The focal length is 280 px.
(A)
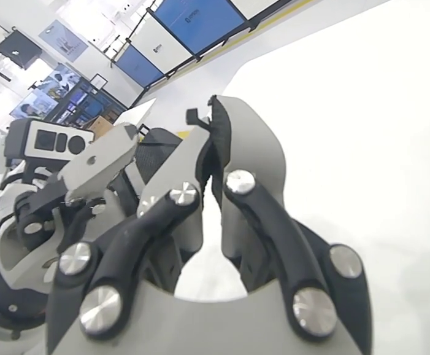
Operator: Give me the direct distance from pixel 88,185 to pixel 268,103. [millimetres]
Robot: 382 millimeters
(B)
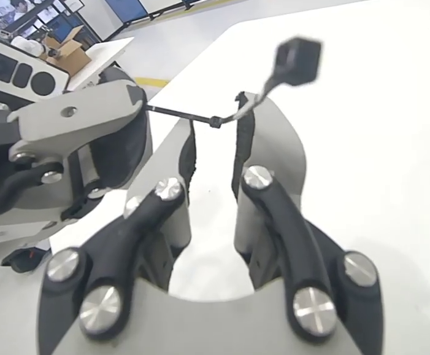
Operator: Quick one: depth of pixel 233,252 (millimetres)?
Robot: 281 millimeters
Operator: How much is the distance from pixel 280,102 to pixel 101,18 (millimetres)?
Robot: 4827 millimeters
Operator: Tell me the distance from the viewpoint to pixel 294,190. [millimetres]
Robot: 94 millimeters
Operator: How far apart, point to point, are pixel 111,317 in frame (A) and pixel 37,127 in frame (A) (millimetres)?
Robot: 226 millimeters
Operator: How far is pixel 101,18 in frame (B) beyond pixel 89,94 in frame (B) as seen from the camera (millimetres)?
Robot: 3930 millimeters
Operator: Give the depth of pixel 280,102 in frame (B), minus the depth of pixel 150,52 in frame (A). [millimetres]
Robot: -3962 millimeters
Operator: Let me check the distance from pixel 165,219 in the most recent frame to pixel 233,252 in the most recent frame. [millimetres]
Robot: 206 millimeters
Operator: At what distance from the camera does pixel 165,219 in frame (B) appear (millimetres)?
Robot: 85 millimeters
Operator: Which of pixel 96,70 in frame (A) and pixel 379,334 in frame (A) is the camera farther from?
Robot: pixel 96,70 in frame (A)
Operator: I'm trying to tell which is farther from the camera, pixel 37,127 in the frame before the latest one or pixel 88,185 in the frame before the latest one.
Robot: pixel 37,127 in the frame before the latest one
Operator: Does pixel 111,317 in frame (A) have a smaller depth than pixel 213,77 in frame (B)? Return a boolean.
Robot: true
